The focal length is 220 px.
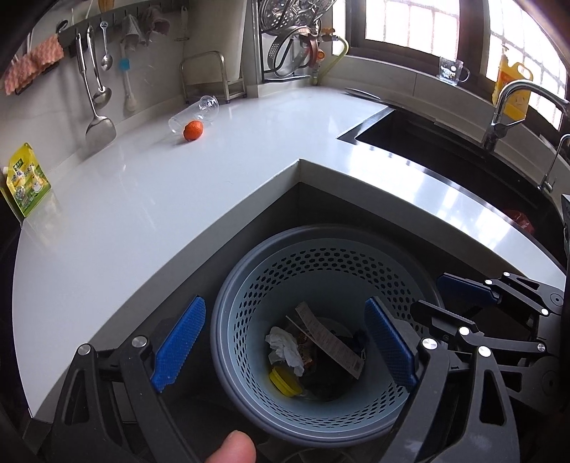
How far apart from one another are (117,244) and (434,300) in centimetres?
37.0

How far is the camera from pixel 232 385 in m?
0.16

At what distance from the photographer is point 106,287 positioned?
151 millimetres

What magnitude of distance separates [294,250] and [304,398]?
0.29 metres

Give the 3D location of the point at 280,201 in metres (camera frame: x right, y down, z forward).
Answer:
(-0.006, -0.051, 0.301)

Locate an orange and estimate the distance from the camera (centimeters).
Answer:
(192, 130), 32.9 centimeters

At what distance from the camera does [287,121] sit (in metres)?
0.38

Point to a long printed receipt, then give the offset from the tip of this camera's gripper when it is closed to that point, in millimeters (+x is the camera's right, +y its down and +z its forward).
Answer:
(330, 338), offset (85, 156, 246)

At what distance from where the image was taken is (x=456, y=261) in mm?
214

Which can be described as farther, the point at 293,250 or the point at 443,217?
the point at 293,250

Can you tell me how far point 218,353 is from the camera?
0.18m

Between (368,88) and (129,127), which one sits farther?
(368,88)

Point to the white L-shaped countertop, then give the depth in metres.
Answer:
(143, 199), 0.233 metres

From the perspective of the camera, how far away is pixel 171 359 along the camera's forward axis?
7.0cm

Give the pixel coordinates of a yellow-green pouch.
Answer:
(27,180)

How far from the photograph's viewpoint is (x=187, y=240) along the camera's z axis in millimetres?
187

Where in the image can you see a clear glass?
(194, 113)

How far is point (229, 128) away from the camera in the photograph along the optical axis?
14.58 inches

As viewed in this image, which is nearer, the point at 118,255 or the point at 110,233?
the point at 118,255

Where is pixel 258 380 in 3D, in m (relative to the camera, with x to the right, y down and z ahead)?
(-0.037, 0.195, 0.253)

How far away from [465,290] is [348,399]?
0.919ft

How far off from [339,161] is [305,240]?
0.12 meters

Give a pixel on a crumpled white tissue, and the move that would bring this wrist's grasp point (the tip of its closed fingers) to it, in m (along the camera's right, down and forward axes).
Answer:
[283, 347], offset (-0.002, 0.156, 0.216)
